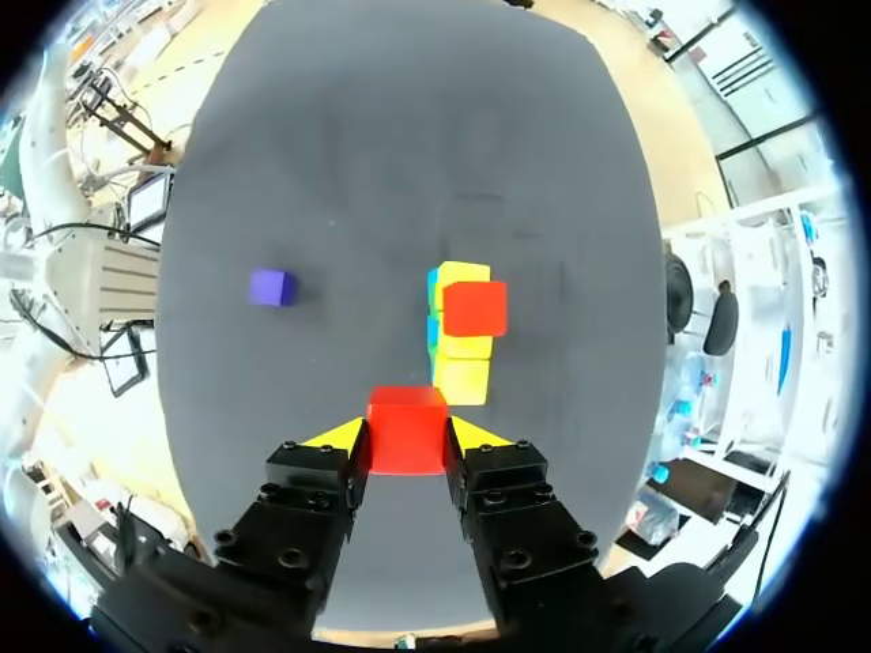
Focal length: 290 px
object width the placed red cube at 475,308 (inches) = 1.4
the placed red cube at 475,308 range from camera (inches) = 6.0
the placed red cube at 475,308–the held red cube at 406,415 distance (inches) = 2.9
